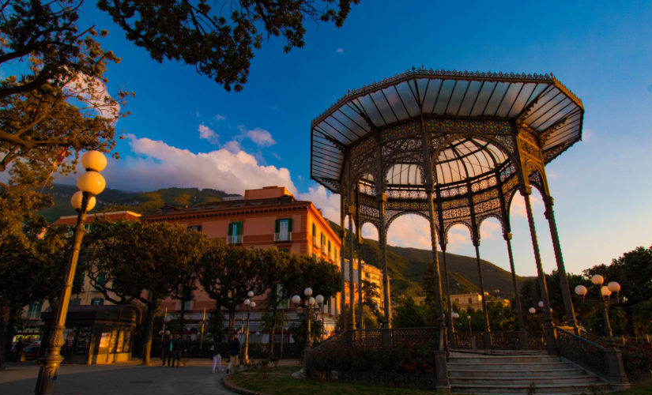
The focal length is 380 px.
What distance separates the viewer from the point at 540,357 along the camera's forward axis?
10499mm

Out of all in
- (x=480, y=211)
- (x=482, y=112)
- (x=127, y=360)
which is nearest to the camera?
(x=482, y=112)

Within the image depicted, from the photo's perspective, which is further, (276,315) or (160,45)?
(276,315)

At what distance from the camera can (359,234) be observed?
16.6 meters

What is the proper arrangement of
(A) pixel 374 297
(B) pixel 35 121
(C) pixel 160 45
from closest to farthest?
(C) pixel 160 45 < (B) pixel 35 121 < (A) pixel 374 297

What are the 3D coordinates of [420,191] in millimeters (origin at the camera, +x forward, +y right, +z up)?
(18535, 4684, 294)

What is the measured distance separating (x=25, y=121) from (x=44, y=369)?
6.83 metres

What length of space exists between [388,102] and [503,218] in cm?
860

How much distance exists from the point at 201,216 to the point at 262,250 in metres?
12.0

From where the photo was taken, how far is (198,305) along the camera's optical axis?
34.1m

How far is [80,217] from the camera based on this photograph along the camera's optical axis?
19.6 feet

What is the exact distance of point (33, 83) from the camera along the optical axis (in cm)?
692

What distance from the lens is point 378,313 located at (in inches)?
1964

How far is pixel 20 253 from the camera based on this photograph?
18761 mm

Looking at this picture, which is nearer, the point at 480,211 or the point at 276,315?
the point at 480,211

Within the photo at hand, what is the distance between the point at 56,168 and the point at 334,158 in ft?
31.9

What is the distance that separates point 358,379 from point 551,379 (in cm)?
484

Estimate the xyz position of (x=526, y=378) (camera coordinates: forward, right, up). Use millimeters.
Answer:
(9254, 4997, -4478)

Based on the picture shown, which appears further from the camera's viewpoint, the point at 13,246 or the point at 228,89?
the point at 13,246

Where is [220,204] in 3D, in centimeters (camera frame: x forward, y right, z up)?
(4130, -1134, -72)

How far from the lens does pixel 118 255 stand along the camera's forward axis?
23270 mm

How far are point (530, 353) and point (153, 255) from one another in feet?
65.9

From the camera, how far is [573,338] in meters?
10.4
